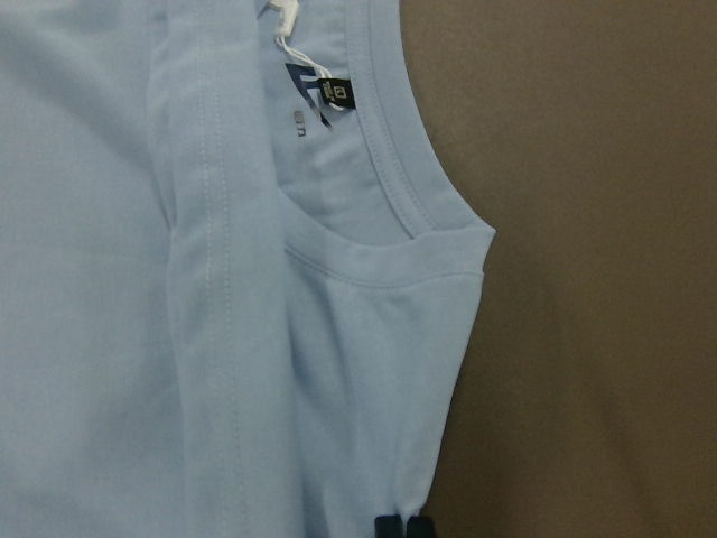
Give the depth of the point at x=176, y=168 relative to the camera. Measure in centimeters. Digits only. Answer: 20.0
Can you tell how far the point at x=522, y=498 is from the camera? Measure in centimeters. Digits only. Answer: 17.9
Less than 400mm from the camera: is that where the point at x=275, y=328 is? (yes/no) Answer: yes
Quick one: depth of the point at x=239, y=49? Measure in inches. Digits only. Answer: 8.5
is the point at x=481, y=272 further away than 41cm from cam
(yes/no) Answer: no
